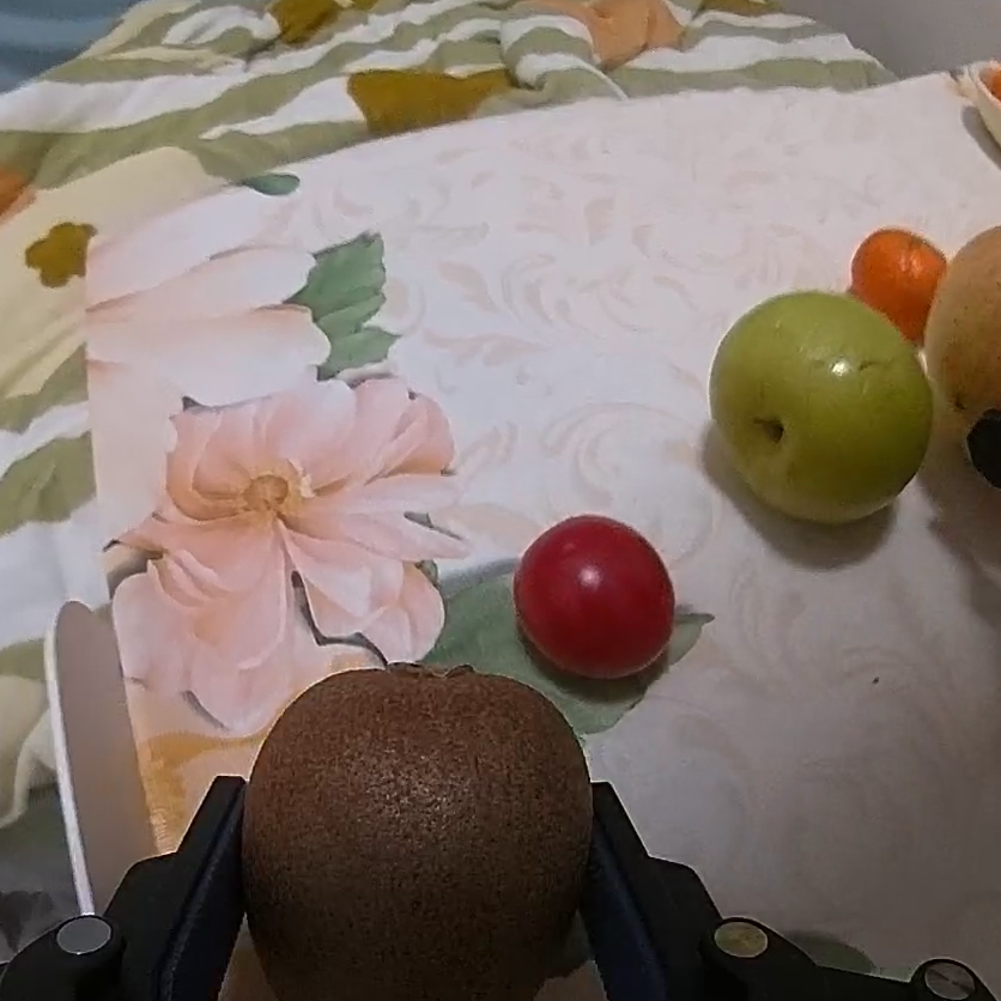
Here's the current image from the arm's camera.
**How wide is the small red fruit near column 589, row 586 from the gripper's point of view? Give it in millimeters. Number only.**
31

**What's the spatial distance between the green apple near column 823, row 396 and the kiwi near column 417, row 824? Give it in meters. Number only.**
0.114

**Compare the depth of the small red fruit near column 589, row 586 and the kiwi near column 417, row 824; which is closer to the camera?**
kiwi

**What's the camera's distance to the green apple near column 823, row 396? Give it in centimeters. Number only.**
12.8

